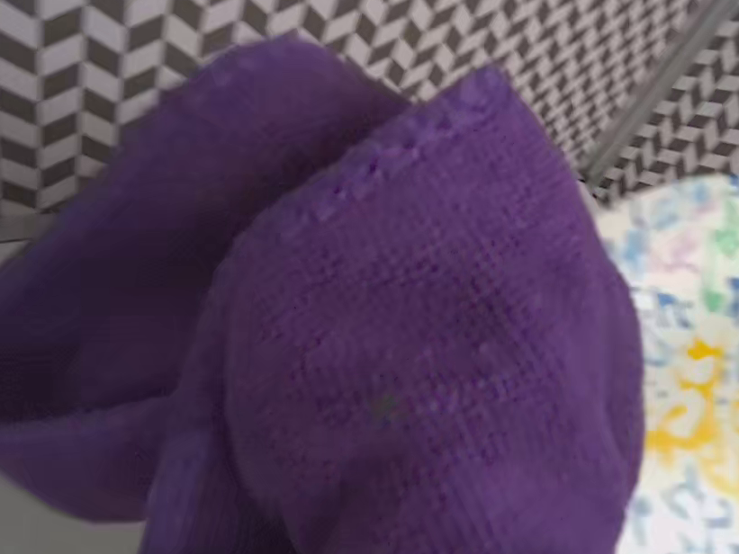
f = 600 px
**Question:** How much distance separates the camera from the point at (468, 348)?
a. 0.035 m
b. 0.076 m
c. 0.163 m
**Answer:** b. 0.076 m

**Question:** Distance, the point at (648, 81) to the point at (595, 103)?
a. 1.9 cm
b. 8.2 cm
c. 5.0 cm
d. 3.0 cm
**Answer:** b. 8.2 cm

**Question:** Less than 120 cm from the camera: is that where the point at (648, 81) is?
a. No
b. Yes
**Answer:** b. Yes

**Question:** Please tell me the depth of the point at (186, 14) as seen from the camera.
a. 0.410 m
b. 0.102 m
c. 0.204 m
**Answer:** a. 0.410 m

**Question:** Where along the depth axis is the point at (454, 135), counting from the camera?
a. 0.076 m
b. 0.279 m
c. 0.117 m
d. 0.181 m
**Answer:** a. 0.076 m

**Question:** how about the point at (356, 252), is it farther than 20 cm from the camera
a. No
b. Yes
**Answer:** a. No

